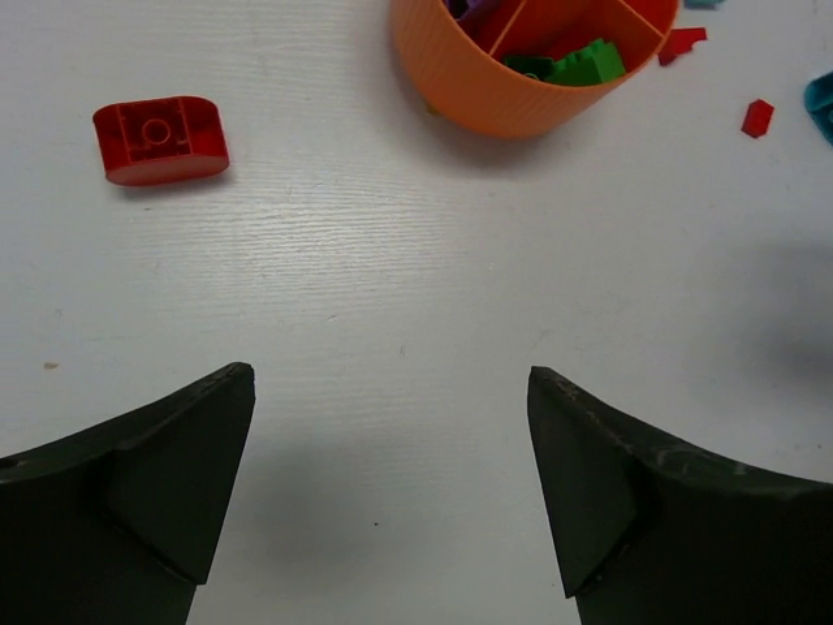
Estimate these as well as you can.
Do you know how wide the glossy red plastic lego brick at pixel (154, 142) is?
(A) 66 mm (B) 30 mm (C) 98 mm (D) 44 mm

(D) 44 mm

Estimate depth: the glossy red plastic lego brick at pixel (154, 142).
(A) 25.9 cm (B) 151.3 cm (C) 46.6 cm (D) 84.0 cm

(A) 25.9 cm

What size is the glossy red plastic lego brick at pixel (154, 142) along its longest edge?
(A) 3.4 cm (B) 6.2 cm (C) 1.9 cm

(B) 6.2 cm

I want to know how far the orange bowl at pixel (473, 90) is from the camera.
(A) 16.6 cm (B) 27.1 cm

(B) 27.1 cm

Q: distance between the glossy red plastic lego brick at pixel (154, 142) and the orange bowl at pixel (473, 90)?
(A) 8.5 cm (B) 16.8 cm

(B) 16.8 cm

